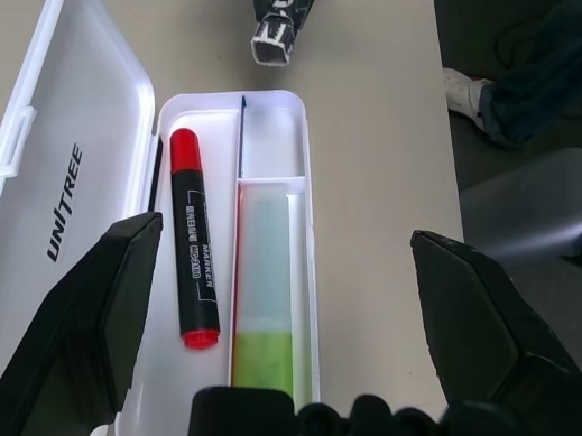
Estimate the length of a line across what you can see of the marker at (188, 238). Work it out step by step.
Actual size ≈ 1.7 cm
Endpoints: (175, 239), (209, 237)
Size in the image = sqrt((209 - 175)^2 + (239 - 237)^2) = 34 px
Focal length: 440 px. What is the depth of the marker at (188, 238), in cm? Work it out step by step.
Depth = focal length * actual size / size in the image = 440 * 1.7 / 34 = 22.0 cm
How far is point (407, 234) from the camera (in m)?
0.225
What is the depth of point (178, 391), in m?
0.196
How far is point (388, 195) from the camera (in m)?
0.237
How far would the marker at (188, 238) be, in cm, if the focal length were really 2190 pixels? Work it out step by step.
Depth = focal length * actual size / size in the image = 2190 * 1.7 / 34 = 109.5 cm
